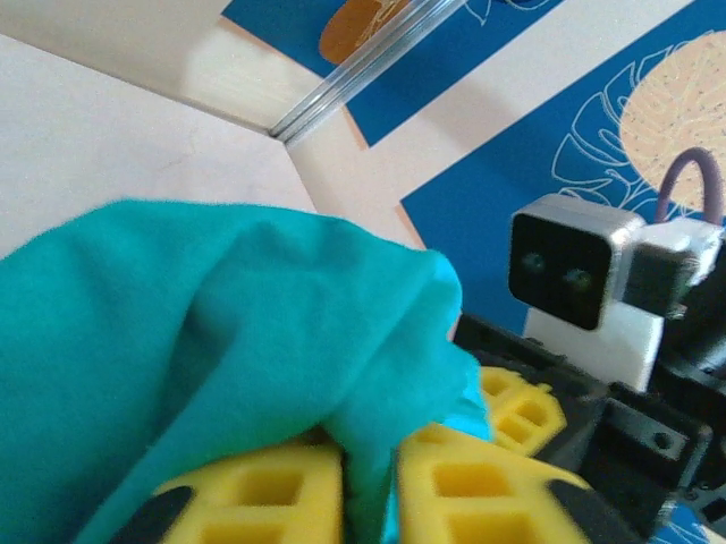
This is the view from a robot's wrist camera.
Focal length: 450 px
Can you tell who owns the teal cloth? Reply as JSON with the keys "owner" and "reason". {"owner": null, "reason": "A photo can't show who owns the cloth"}
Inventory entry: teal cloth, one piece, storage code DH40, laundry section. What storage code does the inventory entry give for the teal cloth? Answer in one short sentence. The storage code is DH40.
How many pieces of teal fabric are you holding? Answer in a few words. Just one piece
Tell me how much more distant the point at (x=549, y=389) is than the point at (x=193, y=340). about 8.6 centimeters
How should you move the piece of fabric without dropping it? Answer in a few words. Keep a firm grip, move slowly
